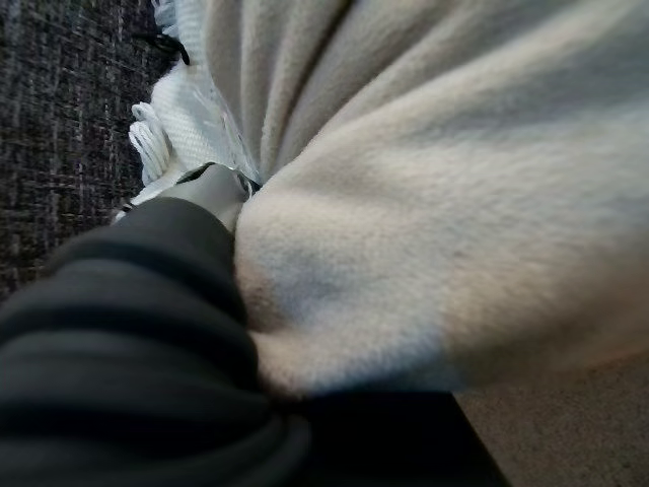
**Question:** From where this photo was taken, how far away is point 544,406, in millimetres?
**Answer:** Approximately 326 millimetres.

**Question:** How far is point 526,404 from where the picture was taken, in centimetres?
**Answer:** I'd say 33.3 centimetres.

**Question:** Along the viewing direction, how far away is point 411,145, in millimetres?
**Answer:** Roughly 54 millimetres from the viewpoint.

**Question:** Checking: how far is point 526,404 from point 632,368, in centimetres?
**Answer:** Close to 9.9 centimetres.

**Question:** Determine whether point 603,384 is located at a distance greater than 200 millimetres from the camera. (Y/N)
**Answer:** Y

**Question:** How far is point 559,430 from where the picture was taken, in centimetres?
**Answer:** Maybe 32.0 centimetres.

